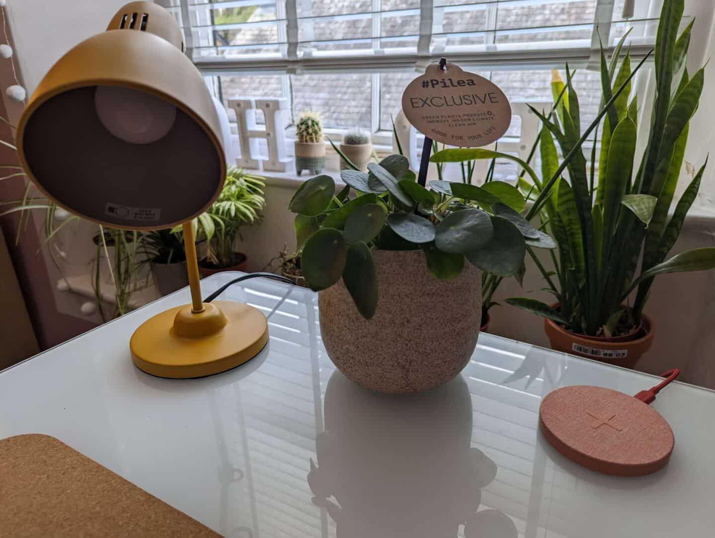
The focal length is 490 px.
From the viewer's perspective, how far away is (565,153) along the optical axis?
0.86m

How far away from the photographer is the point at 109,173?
0.56m

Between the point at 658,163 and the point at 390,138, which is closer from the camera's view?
the point at 658,163

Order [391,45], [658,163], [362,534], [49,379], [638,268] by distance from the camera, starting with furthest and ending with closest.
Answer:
[391,45]
[638,268]
[658,163]
[49,379]
[362,534]

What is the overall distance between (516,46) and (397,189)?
0.88 metres

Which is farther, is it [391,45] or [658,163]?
[391,45]

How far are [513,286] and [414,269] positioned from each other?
2.33ft

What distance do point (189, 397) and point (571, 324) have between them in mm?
686

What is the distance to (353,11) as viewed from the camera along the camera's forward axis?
1.39 metres

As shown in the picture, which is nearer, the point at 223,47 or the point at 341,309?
the point at 341,309

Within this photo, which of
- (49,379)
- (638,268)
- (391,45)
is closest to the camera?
(49,379)

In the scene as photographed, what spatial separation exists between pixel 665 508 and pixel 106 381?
64 cm

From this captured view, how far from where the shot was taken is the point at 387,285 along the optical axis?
20.1 inches

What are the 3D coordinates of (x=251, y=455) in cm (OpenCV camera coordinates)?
(-11, 20, 52)

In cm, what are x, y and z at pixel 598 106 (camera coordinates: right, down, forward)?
(58, -39, 120)

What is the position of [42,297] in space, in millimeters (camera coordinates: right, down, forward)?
(-1078, 96, 1691)

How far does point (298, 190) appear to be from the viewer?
51cm

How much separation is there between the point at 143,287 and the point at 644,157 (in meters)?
1.33

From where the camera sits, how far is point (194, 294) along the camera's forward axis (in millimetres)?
703

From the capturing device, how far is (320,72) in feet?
4.60

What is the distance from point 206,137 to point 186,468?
34cm

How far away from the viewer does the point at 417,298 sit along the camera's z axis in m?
0.51

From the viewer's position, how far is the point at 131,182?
0.57m
